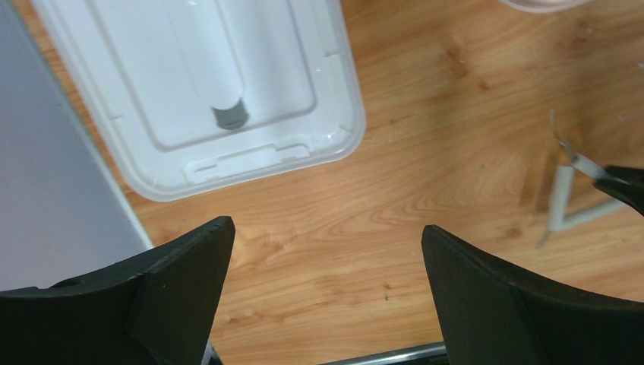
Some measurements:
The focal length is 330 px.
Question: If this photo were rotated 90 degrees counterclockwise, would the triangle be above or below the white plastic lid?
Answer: above

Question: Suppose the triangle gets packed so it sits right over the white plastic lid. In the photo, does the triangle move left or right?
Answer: left

